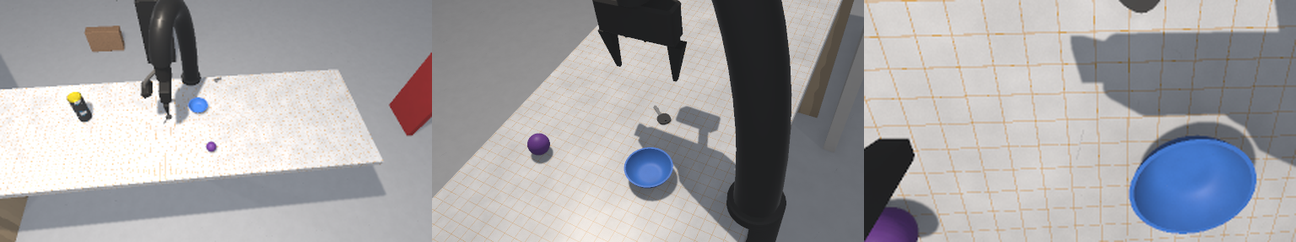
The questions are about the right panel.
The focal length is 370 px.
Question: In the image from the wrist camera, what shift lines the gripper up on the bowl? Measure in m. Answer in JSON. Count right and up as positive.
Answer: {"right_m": 0.057, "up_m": -0.132}

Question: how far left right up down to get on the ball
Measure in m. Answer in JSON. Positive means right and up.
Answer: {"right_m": -0.142, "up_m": -0.140}

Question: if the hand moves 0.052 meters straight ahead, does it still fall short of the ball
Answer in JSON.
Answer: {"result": true}

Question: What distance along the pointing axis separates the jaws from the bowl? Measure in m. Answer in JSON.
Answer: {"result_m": 0.117}

